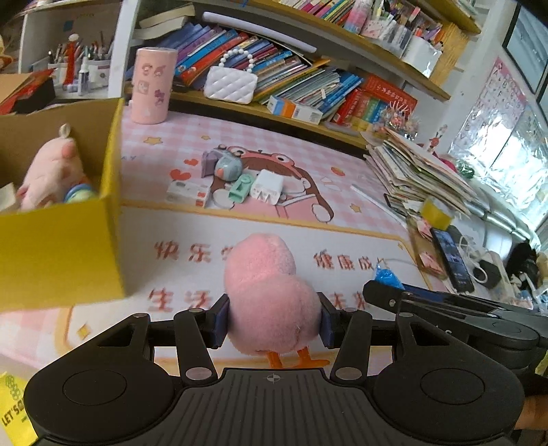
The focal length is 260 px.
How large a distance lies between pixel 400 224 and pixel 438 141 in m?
0.455

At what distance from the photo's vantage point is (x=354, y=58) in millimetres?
659

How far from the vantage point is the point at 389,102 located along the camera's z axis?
2.302 ft

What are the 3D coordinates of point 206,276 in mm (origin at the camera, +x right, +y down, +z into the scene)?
(-73, 41, 261)

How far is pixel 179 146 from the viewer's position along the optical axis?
0.431 m

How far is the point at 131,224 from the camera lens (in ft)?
0.893

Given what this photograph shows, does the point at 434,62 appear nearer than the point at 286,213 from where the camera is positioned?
No

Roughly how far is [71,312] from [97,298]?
0.032 m

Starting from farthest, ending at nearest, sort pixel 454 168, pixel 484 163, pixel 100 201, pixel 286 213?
pixel 484 163 → pixel 454 168 → pixel 286 213 → pixel 100 201

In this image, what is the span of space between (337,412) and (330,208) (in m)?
0.417

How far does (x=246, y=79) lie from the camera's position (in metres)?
0.550

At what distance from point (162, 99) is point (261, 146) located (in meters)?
0.243

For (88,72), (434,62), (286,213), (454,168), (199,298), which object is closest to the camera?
(199,298)

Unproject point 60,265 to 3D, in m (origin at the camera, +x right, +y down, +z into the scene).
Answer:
(-0.160, 0.021, 0.139)

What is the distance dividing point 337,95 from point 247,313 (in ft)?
2.443

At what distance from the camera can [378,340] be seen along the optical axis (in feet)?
0.289

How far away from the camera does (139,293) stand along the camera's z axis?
218 mm

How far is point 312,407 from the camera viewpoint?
0.048 m

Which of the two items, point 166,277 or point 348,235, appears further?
point 348,235

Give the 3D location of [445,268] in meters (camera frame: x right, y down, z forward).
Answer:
(0.348, 0.065, 0.434)

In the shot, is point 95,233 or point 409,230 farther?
point 409,230

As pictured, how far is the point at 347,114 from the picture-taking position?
70.4 cm

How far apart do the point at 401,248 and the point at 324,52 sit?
0.610 m
